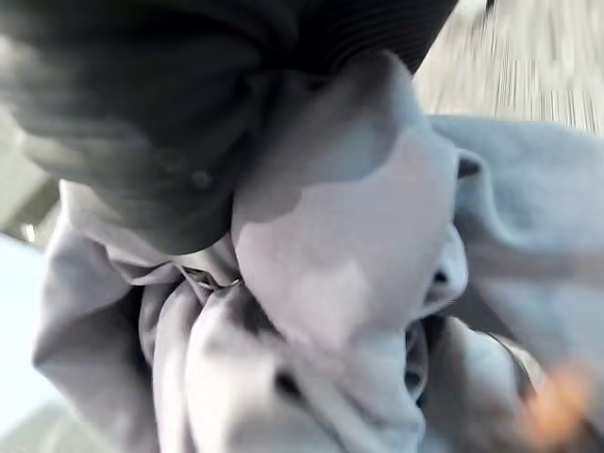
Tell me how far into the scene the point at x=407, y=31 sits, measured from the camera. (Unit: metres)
Depth: 0.075 m.
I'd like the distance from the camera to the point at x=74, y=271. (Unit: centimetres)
Somewhere near 9.4 cm.
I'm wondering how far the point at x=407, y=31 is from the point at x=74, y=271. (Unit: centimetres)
That's roughly 11.6 cm.
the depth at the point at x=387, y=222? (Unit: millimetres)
It's about 71 mm away.
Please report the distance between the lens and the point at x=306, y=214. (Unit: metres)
Somewhere near 0.076 m.
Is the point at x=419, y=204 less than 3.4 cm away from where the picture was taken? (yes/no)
no
